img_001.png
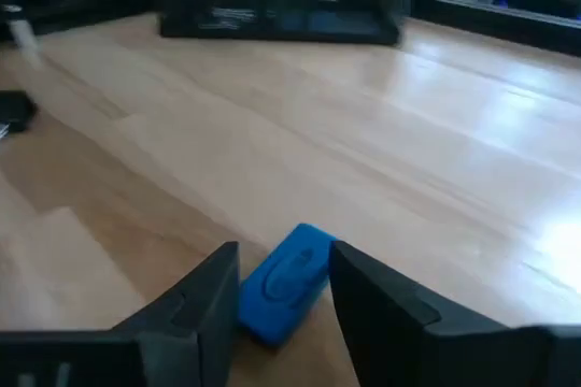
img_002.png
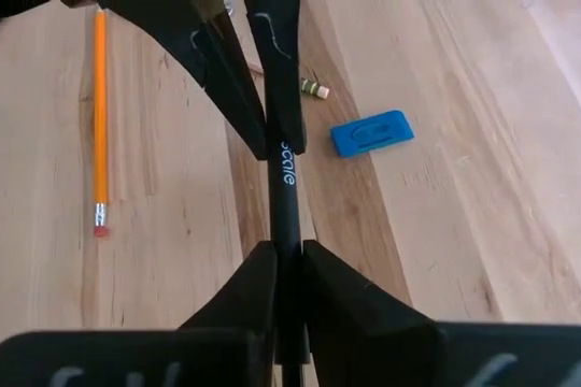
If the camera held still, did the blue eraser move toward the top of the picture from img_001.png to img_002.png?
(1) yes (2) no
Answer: (1) yes
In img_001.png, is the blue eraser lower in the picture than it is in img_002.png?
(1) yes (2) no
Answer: (1) yes
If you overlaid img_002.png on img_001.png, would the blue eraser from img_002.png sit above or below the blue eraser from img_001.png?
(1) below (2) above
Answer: (2) above
